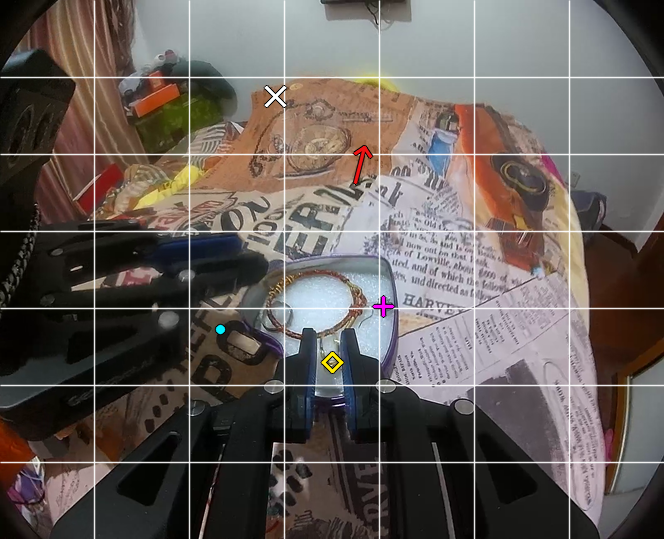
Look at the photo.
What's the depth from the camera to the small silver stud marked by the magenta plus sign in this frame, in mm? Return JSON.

{"result_mm": 154}

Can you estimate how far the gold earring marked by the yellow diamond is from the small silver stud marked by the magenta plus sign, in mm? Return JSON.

{"result_mm": 47}

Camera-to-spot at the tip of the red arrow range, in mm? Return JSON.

{"result_mm": 400}

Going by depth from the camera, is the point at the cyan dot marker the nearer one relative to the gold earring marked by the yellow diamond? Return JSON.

{"result": false}

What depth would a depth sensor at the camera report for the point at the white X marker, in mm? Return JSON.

{"result_mm": 492}

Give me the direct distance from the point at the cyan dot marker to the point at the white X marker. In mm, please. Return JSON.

{"result_mm": 561}

